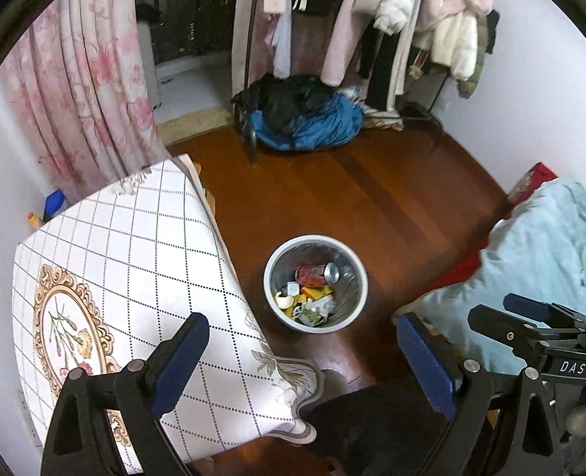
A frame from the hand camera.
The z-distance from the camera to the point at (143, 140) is 90.2 centimetres.
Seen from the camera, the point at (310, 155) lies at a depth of 120.6 centimetres.
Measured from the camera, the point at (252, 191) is 104.5 centimetres away.
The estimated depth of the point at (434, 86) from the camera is 135.5 centimetres.
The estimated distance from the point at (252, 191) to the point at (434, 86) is 159.2 centimetres.
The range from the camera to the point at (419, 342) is 8.4 centimetres.
